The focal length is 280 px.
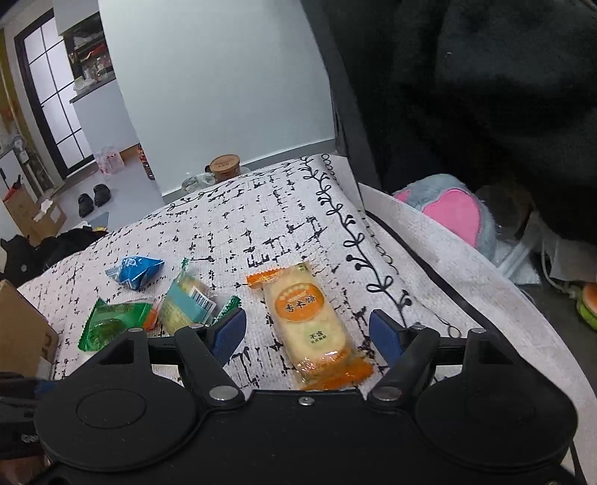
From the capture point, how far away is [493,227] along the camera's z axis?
18.9cm

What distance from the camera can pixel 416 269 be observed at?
20.2cm

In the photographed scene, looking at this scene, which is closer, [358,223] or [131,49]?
[358,223]

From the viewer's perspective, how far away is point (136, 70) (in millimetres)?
852

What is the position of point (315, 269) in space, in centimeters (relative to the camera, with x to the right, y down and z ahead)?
(0.7, 1.9, 22.5)

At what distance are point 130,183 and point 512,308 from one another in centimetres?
205.5

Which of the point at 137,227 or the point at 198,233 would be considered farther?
the point at 137,227

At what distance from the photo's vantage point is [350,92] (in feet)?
0.718

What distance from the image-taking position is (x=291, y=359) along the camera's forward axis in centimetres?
15.7

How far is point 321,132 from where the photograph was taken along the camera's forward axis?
1368mm

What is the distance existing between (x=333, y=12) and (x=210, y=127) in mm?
1128

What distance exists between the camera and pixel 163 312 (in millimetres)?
202

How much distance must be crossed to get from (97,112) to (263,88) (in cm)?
174.6

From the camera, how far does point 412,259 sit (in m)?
0.211

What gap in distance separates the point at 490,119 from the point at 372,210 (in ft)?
0.474

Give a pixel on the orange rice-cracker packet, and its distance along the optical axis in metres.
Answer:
[309, 324], 0.166 metres

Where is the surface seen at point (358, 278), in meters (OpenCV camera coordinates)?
(0.035, 0.023, 0.190)

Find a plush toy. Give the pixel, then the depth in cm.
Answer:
(455, 212), 19.1 cm

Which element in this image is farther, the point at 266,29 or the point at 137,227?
the point at 266,29
